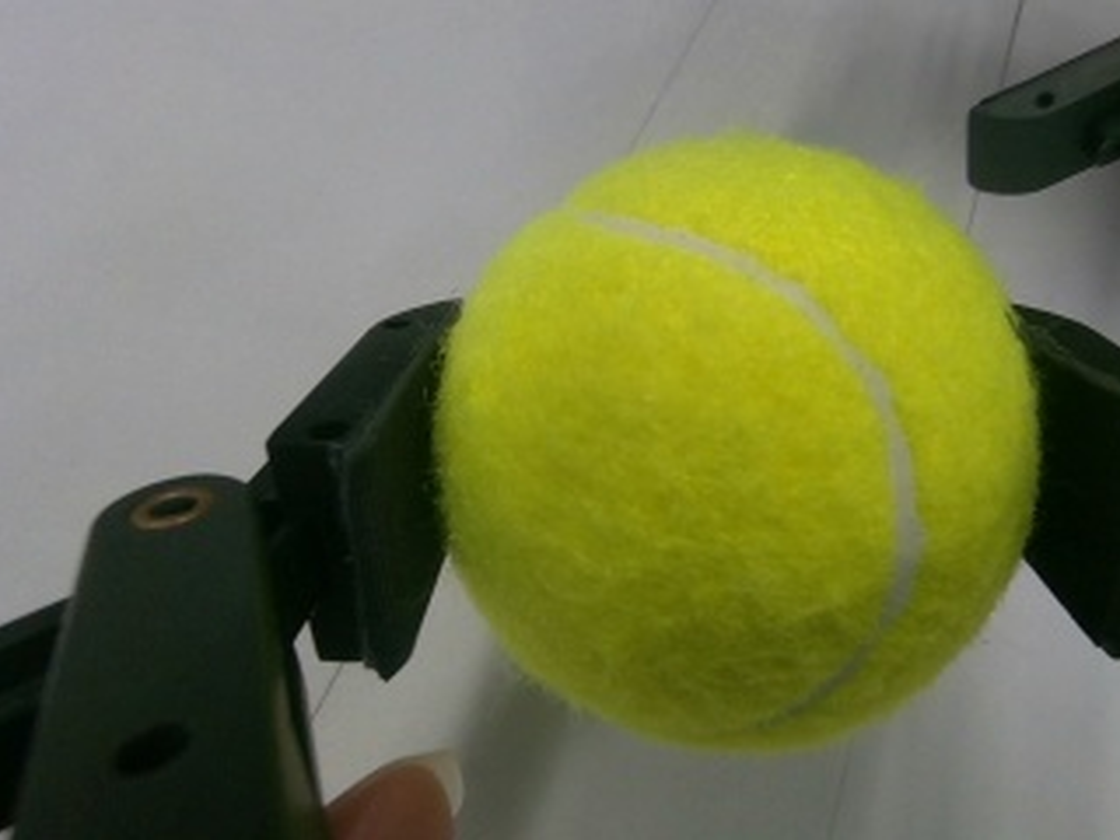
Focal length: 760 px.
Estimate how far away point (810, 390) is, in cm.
6.3
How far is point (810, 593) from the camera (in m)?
0.07
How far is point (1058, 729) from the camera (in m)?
0.15
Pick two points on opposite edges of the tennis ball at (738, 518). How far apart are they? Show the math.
True size ~ 6.1 cm
Edge pixels: (738, 134), (738, 747)
Size in the image = 747 - 134 = 613 px
